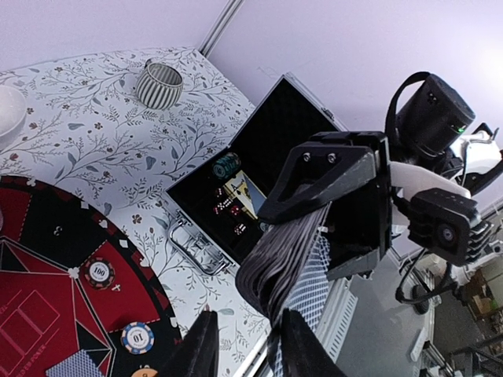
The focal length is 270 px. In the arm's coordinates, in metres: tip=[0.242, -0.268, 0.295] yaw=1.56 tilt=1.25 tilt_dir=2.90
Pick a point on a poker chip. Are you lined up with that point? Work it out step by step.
Poker chip: pixel (137, 338)
Spot straight below the gripper: (127, 349)
Gap right in the picture ≈ 0.010 m
Gap up in the picture ≈ 0.017 m
Picture right, in the arm's axes = (cos(yaw), sin(yaw)) = (cos(1.56), sin(1.56)) = (0.011, 1.000)
Picture up, in the arm's axes = (-sin(yaw), cos(yaw)) = (-1.000, 0.011)
Move = gap right × picture right + gap up × picture up = 0.010 × (0.011, 1.000) + 0.017 × (-1.000, 0.011) = (-0.017, 0.010) m
New position = tip + move = (0.242, -0.268) + (-0.017, 0.010) = (0.225, -0.258) m
Distance to move = √((-0.017)² + 0.010²) = 0.01972 m
Lined up (within 0.02 m)? 0.01972 < 0.02, so yes
